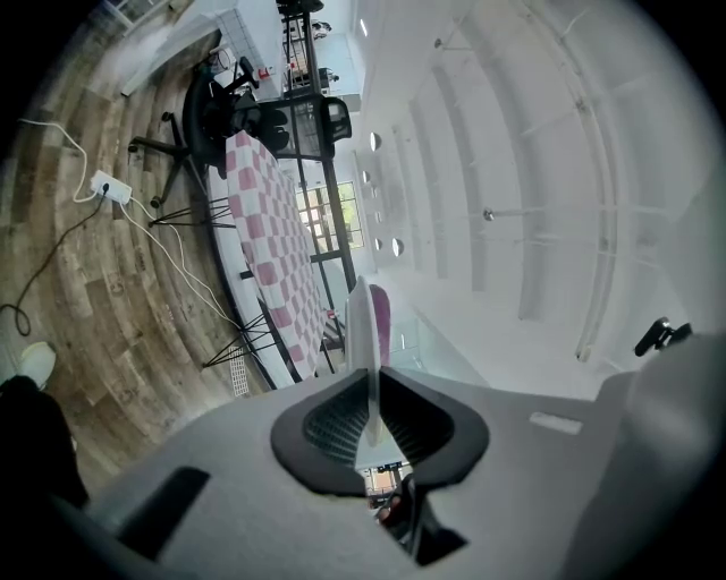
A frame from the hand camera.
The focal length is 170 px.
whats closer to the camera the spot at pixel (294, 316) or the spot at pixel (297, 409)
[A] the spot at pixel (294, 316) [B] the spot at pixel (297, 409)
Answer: B
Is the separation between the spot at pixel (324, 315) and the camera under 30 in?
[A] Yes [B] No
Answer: B
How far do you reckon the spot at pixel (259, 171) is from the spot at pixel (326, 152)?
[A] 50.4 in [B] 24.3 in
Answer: B
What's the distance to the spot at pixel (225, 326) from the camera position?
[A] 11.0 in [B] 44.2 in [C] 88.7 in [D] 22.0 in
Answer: B
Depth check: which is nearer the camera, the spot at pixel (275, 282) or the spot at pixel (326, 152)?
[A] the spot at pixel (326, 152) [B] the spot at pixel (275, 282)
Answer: B
